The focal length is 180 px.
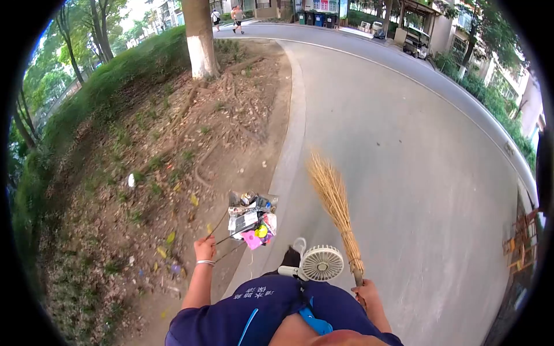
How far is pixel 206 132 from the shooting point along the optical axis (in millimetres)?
1893

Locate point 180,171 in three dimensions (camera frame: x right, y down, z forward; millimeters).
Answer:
(-985, -10, 1572)

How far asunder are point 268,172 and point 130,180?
1475mm

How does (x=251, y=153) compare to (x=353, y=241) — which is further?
(x=251, y=153)

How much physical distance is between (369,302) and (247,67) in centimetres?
346.1

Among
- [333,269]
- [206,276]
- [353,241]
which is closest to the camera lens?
[333,269]

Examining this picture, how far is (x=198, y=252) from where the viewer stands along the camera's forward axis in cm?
45.6

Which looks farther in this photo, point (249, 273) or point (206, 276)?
point (249, 273)

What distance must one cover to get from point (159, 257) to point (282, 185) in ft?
4.37

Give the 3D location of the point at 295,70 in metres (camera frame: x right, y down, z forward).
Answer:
(0.300, -1.881, 2.885)

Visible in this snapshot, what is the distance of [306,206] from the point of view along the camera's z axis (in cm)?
147.5

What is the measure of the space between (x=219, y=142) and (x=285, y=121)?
858mm

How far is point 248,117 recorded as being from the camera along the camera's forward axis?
2.10 metres

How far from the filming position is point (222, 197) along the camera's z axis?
5.311ft

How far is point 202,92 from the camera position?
2326 mm

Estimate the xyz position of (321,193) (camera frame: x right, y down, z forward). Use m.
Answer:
(0.248, 0.123, 1.044)

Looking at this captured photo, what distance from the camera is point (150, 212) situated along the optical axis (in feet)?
4.22

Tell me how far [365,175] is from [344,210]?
1034mm

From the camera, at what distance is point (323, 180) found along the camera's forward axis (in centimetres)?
102.4

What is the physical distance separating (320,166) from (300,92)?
6.002ft

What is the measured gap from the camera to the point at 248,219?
89.2 cm

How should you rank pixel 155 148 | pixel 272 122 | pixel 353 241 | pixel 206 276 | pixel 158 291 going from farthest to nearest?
pixel 272 122 → pixel 155 148 → pixel 158 291 → pixel 353 241 → pixel 206 276
